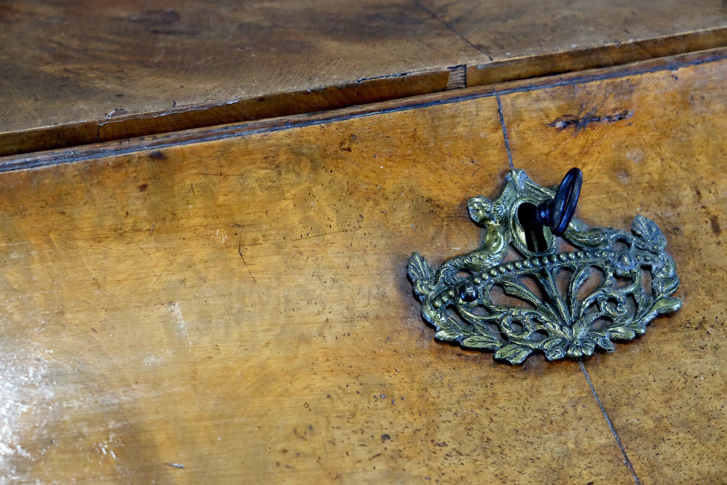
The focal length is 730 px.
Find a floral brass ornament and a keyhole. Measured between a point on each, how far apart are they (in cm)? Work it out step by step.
Floral brass ornament: at (542, 291), depth: about 28.2 cm
Keyhole: at (531, 228), depth: about 28.5 cm
Difference in the image plane: about 2.5 cm
Depth difference = 28.5 - 28.2 = 0.3 cm
Total distance = sqrt(difference in the image plane^2 + depth difference^2) = sqrt(2.5^2 + 0.3^2) = 2.5 cm
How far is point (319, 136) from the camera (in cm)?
28.7
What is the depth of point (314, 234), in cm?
28.0
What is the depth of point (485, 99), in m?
0.30
